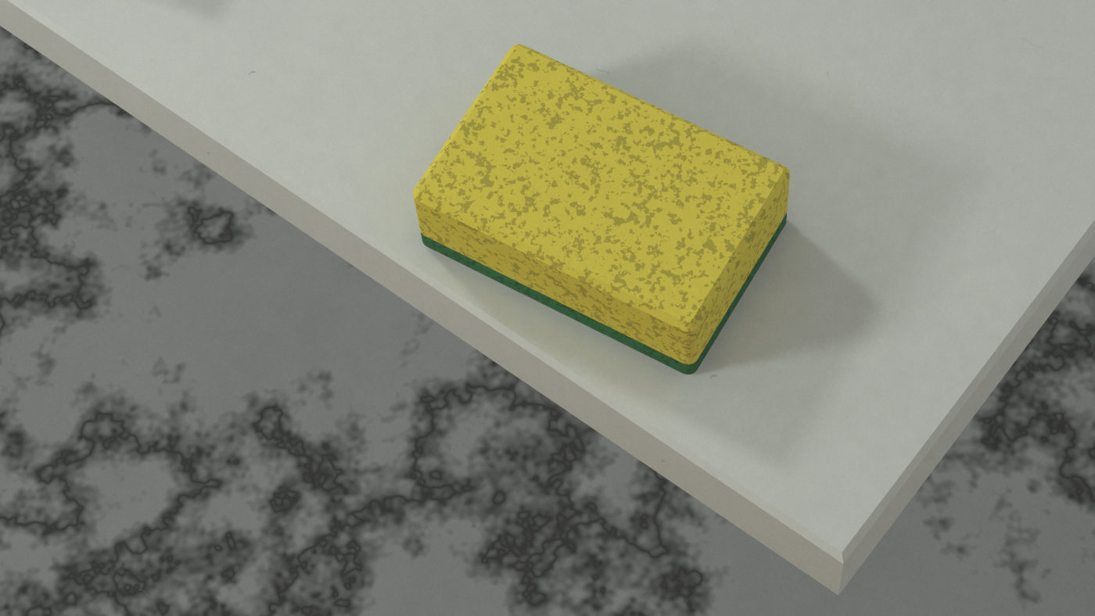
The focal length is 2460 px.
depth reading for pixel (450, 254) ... 29.9 inches
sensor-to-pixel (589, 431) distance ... 62.0 inches
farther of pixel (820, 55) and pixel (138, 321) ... pixel (138, 321)
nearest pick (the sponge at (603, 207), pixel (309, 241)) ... the sponge at (603, 207)
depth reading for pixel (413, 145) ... 30.8 inches
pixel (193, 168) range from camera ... 66.1 inches
